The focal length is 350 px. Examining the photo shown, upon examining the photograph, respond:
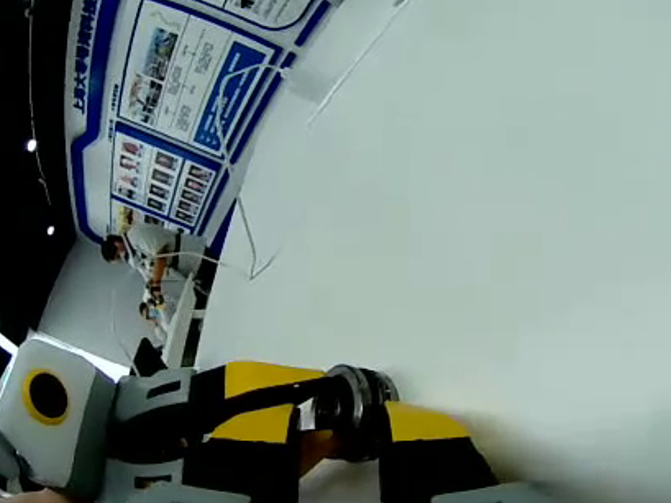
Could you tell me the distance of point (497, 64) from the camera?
0.465ft

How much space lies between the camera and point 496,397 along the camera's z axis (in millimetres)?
92

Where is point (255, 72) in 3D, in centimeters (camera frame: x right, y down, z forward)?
(-55.3, -121.9, 210.4)

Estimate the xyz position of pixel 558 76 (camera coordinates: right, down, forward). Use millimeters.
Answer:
(89, -69, 104)

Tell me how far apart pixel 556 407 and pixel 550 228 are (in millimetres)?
55

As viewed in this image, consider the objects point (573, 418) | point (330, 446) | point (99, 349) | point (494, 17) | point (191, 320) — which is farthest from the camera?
point (99, 349)

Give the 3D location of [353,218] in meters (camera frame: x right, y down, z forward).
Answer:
(0.012, -0.022, 0.229)

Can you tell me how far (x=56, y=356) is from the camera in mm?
133

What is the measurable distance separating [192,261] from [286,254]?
87.37 inches

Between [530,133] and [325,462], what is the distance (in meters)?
0.178

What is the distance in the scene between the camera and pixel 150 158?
108.20 inches

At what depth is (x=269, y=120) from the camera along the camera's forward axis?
3.136 ft

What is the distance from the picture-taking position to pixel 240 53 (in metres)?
1.967

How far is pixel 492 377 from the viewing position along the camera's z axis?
0.096 metres

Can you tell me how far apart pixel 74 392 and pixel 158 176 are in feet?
10.851

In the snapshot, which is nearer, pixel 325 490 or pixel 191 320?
pixel 325 490

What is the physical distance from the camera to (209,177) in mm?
2960

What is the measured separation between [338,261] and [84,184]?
13.132ft

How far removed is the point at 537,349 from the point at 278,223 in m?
0.352

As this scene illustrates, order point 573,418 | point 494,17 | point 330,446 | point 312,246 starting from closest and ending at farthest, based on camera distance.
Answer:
point 573,418
point 330,446
point 494,17
point 312,246

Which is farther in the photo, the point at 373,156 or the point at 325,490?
the point at 373,156

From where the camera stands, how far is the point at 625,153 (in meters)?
0.074

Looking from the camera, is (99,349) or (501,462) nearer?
(501,462)
